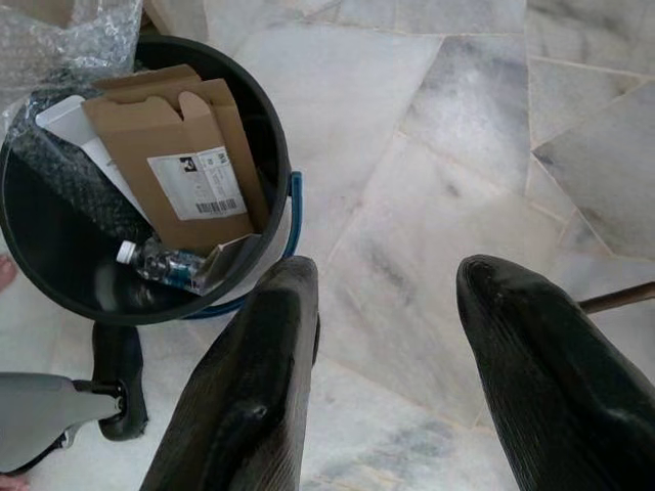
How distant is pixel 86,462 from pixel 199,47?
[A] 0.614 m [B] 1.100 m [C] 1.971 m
[A] 0.614 m

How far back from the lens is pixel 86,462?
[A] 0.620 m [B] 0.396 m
[A] 0.620 m

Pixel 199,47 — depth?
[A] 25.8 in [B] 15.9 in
[B] 15.9 in

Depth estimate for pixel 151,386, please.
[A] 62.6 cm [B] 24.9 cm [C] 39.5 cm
[A] 62.6 cm

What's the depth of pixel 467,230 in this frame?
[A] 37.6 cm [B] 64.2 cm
[B] 64.2 cm

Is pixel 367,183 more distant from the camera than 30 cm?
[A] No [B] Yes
[B] Yes

